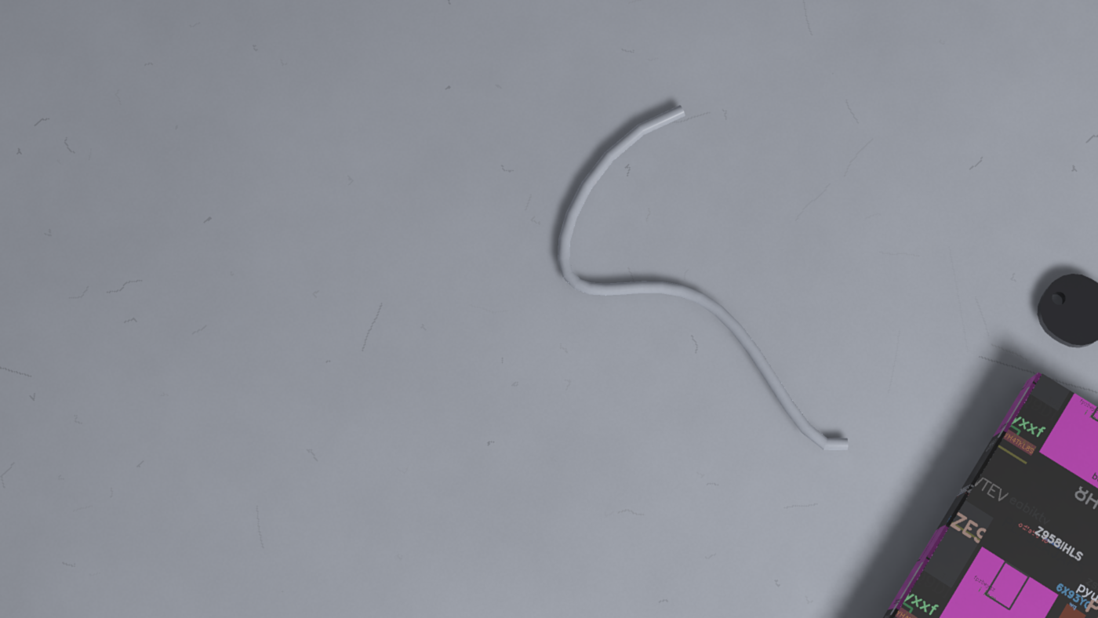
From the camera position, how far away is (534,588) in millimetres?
512

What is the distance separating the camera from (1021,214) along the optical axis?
532 millimetres

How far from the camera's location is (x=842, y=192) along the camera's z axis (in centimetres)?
53.5

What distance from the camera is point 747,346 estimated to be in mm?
522

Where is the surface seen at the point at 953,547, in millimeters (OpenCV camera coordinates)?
(113, 67, 498)

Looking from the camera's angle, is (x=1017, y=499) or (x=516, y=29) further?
(x=516, y=29)

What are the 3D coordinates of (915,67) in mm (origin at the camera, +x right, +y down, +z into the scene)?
(112, -74, 543)

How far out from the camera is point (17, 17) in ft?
1.810

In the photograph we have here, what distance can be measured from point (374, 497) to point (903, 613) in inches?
6.08

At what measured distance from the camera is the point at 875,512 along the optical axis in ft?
1.688

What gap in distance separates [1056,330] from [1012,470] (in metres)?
0.047

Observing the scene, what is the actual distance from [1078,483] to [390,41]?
242 millimetres

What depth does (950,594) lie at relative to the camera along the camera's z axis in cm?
49.5

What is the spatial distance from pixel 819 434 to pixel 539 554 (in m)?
0.088

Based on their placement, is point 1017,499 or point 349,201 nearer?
point 1017,499

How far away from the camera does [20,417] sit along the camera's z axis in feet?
1.723

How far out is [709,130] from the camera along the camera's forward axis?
1.771 feet

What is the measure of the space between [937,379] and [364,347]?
16.9 centimetres

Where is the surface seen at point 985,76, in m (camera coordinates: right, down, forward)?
(0.133, -0.071, 0.542)

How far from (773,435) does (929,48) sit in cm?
13.0
